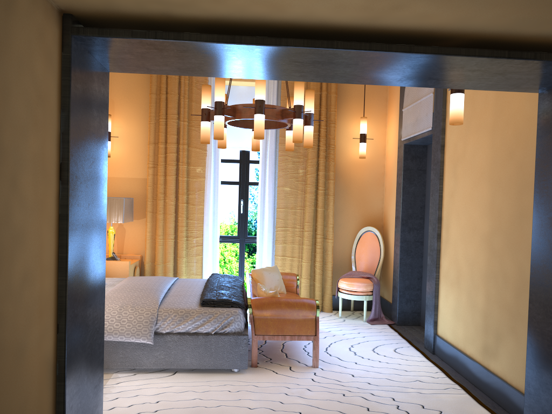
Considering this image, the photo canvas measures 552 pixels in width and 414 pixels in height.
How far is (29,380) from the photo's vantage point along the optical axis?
1797mm

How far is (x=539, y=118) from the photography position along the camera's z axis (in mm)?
2764

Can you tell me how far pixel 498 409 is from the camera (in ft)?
11.2

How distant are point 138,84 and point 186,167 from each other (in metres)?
1.27

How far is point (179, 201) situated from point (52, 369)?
416cm

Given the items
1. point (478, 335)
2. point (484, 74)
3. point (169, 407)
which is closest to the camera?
point (484, 74)

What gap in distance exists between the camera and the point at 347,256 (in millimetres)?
6462

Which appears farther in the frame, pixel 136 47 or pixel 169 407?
pixel 169 407

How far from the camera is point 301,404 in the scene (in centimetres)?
338

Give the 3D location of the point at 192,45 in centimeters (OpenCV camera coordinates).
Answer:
(-37, -76, 211)

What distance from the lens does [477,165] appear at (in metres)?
3.93

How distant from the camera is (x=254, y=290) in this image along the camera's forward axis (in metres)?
4.59

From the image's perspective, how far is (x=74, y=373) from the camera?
218cm

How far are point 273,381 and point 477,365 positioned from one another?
1632 millimetres

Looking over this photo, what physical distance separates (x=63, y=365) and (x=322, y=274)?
4444mm

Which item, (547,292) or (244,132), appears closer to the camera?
(547,292)

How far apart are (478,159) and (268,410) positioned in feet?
8.41

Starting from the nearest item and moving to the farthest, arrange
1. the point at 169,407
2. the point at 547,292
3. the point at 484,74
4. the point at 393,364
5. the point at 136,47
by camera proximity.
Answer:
1. the point at 136,47
2. the point at 484,74
3. the point at 547,292
4. the point at 169,407
5. the point at 393,364

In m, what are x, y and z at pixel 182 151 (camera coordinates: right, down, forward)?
(-1.19, -0.84, 6.06)

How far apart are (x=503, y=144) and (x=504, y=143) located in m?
0.02

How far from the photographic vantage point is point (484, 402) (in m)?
3.53

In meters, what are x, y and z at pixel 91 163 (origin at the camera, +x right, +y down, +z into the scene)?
(-0.90, -0.26, 2.33)
